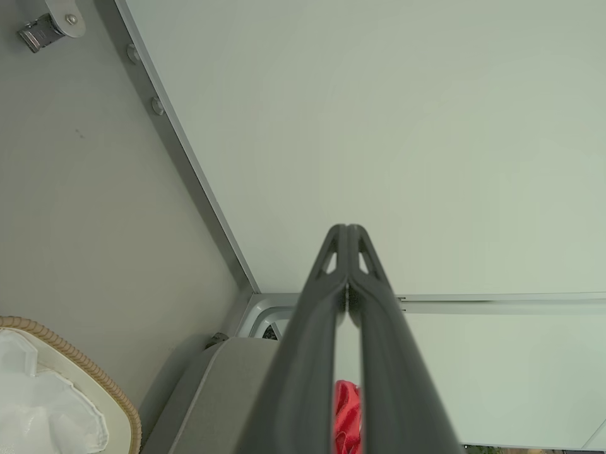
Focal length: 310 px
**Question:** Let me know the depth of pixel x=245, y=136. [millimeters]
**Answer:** 607

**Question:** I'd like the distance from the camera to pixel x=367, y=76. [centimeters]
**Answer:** 48.6

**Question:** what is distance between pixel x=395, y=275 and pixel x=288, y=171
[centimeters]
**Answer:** 37.8

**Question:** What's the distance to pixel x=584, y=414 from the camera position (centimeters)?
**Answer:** 96.3

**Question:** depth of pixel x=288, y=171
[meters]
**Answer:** 0.638

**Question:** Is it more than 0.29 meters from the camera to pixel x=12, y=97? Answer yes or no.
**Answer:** yes

